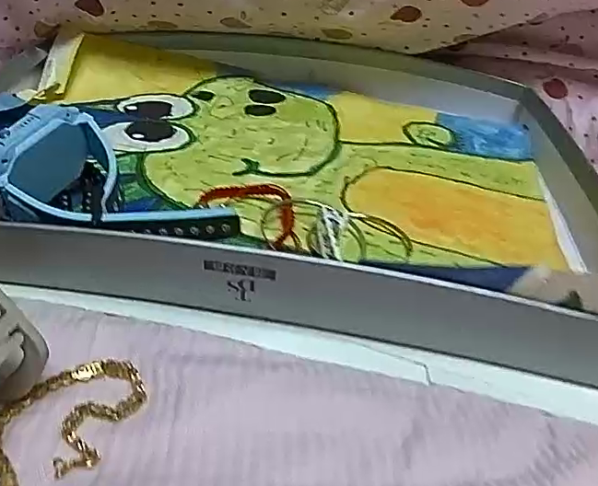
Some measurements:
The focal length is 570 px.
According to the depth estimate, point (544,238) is 27 centimetres from the camera.
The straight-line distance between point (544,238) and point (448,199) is 5 centimetres.
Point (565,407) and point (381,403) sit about 7 centimetres from each other.
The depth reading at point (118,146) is 30 centimetres.
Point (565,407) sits 19 centimetres from the camera.
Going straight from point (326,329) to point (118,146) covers 17 centimetres.
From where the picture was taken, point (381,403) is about 17 centimetres away.
